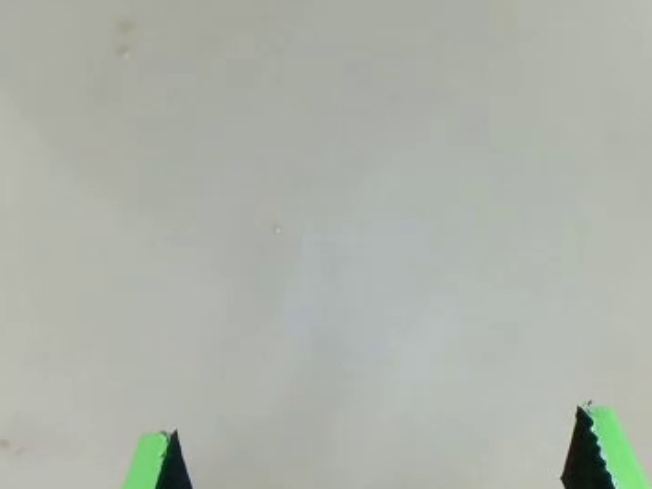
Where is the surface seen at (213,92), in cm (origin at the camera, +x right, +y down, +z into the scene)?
(-7.1, -9.6, 40.9)

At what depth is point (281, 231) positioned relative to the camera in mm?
388

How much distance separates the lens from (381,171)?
1.315 ft

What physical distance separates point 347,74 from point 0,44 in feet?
0.79

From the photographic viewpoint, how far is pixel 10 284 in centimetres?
37.1

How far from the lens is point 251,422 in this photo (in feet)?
1.18

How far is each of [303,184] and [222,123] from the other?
2.52 inches

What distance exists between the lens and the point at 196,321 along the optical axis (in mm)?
371

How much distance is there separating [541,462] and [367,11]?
1.014 feet

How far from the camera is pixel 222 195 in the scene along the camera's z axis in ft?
1.29

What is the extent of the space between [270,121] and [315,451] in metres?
0.20

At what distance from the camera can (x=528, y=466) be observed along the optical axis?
35.9 centimetres

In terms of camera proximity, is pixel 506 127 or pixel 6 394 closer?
pixel 6 394

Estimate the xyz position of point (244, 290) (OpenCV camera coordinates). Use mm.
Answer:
(-47, 26, 378)

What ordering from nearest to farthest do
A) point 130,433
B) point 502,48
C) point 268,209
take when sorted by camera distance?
point 130,433 < point 268,209 < point 502,48

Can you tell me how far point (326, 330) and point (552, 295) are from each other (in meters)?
0.14

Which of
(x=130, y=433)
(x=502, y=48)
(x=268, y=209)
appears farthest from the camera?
(x=502, y=48)

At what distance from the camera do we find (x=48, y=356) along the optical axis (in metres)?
0.36

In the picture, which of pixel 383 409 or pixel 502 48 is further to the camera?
pixel 502 48

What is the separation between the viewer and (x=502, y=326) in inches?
14.94

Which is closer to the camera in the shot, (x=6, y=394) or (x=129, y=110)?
(x=6, y=394)

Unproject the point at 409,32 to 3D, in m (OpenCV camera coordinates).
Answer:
(0.055, -0.143, 0.428)

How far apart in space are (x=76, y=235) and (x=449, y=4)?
0.952 ft
